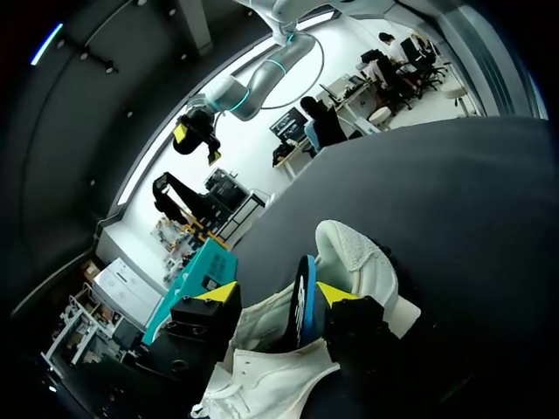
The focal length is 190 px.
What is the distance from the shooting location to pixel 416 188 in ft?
0.723

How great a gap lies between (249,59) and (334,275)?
3653mm

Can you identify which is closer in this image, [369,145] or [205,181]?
[369,145]

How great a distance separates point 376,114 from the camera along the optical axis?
6.176 feet

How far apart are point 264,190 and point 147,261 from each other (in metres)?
2.593

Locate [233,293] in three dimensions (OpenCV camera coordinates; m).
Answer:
(-0.027, 0.049, 0.103)

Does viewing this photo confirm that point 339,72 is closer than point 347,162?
No

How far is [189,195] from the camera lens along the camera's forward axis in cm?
218.8

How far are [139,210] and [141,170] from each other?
0.803 metres

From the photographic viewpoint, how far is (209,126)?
42.7cm

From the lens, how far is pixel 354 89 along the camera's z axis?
243.6cm

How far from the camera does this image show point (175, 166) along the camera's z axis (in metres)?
2.798

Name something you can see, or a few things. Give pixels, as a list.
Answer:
- insole (303, 300)

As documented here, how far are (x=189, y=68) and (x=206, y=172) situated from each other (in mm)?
1947

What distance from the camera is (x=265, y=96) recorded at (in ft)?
1.807

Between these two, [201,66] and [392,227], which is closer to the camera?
[392,227]

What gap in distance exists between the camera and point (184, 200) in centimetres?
216.6

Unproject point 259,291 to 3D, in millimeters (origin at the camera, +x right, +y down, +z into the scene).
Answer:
(-40, 170, 380)
